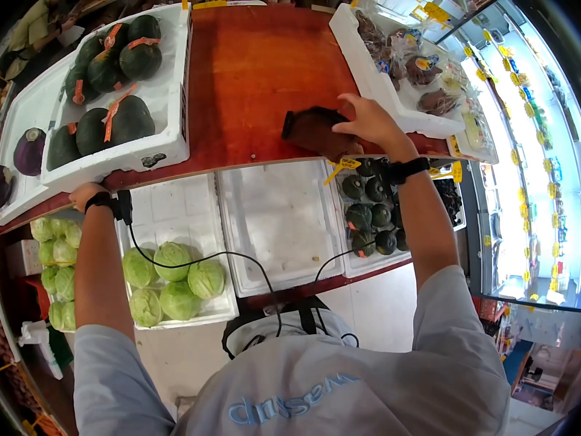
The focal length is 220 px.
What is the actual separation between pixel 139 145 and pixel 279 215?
60.8cm

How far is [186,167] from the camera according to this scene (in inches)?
16.07

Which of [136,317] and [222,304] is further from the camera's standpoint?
[222,304]

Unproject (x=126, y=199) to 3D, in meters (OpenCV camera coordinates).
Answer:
(-0.324, -0.039, 0.354)

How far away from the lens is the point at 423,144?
57.0 centimetres

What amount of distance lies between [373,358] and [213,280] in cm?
55.3

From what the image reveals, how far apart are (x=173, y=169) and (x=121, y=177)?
124mm

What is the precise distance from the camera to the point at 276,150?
18.04 inches

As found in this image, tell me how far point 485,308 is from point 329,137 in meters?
2.603

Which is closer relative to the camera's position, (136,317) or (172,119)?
(172,119)

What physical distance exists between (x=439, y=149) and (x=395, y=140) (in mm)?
434

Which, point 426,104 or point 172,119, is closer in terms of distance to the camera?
point 172,119

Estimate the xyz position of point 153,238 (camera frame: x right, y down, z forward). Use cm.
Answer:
(-53.1, 7.7, 74.5)

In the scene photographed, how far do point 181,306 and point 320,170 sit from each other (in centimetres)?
73.1

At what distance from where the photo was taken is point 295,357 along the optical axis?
311mm

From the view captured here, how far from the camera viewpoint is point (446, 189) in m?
1.077

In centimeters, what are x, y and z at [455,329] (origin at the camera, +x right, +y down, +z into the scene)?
(20.5, 13.4, 19.3)

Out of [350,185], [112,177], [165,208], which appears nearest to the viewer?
[112,177]

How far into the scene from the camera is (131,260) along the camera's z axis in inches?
24.55

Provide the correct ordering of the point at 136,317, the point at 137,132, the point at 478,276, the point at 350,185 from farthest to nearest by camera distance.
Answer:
1. the point at 478,276
2. the point at 350,185
3. the point at 136,317
4. the point at 137,132

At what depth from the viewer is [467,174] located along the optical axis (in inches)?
68.57

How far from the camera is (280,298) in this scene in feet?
2.918

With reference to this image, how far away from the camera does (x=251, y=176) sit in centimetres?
82.9
